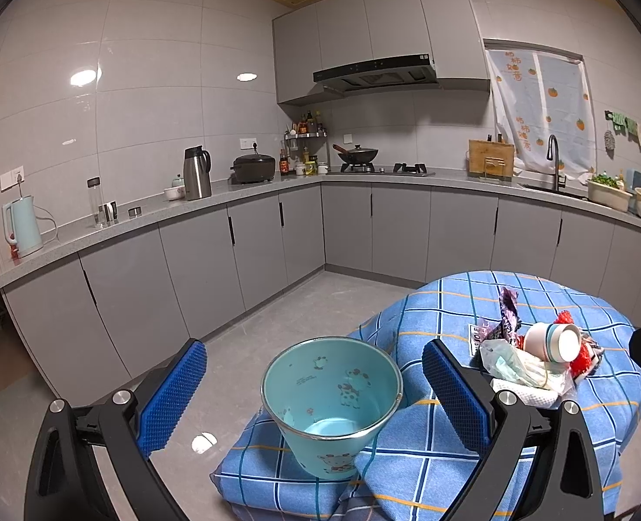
Tell me how far into the scene the surface at [328, 322] sits, measured from the camera. Measure in feet. Roughly is fine.
Maybe 5 feet.
How far away does the surface at [204, 197] sit from the point where this was shot (feet)? Roughly is fine.
It's about 4 feet away.
If you stretched a string from the surface at [228, 235] straight to the surface at [462, 402], how long would it be (feet)? Roughly is fine.
About 5 feet, straight-line.
Guess how far the surface at [228, 235] is from the lens. Measure in feet. Roughly is fine.
4 feet, roughly.
The teal cartoon-printed bucket at [332, 399] is less than 0.7 feet from camera, true? Reply YES or NO.
NO
